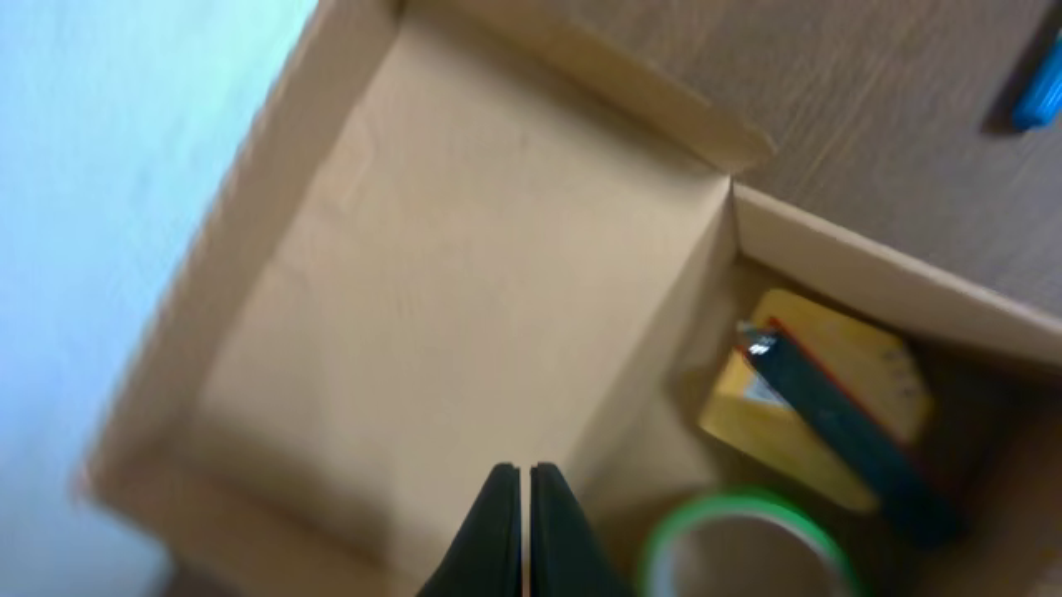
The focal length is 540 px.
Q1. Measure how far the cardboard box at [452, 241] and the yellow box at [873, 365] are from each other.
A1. Roughly 0.195m.

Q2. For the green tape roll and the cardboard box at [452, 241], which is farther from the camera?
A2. The green tape roll is more distant.

